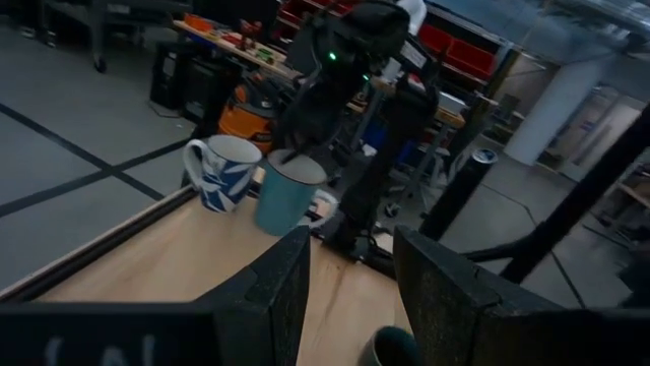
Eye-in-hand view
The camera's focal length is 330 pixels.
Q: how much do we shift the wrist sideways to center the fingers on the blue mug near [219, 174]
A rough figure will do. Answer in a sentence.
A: The arm's lateral step to align the jaws with the blue mug near [219, 174] is 17 centimetres to the left.
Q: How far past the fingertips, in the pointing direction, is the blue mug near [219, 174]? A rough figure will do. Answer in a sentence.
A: Counting only the direction the gripper points, the blue mug near [219, 174] is ahead of the jaw tips by 37 centimetres.
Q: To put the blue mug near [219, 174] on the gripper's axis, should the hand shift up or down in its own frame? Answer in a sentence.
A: In the end effector's frame, the vertical direction toward the blue mug near [219, 174] is down.
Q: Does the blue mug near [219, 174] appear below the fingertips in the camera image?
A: No.
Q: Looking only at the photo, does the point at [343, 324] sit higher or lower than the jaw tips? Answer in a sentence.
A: In the photo, the point at [343, 324] appears lower than the jaw tips.
